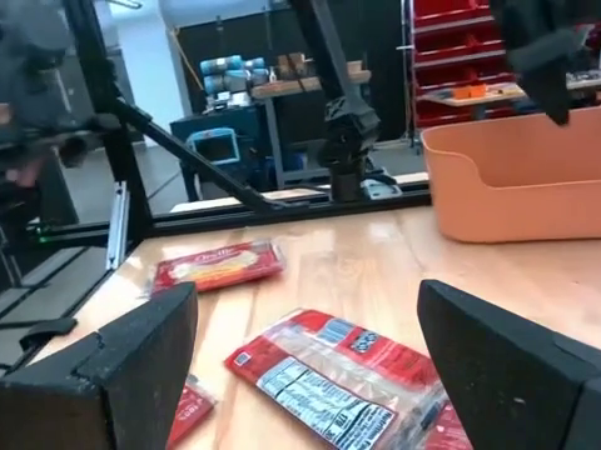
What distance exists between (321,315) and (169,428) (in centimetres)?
30.1

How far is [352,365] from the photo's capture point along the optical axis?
12.21 inches

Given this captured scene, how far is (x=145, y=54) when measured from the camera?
163.77 inches

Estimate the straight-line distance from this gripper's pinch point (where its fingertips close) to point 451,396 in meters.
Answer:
0.041

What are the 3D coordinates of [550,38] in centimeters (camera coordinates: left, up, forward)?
(-24.2, 18.2, 41.3)

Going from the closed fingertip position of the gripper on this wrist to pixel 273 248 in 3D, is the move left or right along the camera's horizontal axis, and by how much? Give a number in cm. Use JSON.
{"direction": "left", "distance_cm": 3.8}

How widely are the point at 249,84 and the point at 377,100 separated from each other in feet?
4.940

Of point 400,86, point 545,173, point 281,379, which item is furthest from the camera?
point 400,86

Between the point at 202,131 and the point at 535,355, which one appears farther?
the point at 202,131

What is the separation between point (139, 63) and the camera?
419.6 centimetres

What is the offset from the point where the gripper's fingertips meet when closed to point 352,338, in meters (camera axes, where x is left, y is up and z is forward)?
(-0.041, -0.074, 0.229)

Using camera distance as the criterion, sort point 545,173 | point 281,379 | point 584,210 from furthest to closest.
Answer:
point 545,173 → point 584,210 → point 281,379

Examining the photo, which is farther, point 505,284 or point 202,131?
point 202,131

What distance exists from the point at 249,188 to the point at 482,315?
58.4 centimetres

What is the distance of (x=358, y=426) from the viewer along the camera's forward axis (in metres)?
0.256

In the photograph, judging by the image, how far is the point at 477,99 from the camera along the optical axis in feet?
8.845

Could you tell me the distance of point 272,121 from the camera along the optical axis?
2.650 m

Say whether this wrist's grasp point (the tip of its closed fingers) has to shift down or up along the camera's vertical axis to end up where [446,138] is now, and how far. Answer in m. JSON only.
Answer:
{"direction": "up", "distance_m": 0.142}

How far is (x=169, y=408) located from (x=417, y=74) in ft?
12.881

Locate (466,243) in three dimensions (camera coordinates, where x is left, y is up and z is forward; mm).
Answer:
(-200, -22, 510)

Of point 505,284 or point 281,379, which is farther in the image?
point 505,284

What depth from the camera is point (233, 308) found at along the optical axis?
43.6 cm

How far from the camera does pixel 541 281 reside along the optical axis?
1.357 feet

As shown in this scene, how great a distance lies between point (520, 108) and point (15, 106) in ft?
9.648

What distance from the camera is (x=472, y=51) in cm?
350.4

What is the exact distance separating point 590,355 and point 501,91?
3.059 m

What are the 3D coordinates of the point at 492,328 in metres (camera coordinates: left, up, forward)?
(-0.036, -0.020, 0.079)
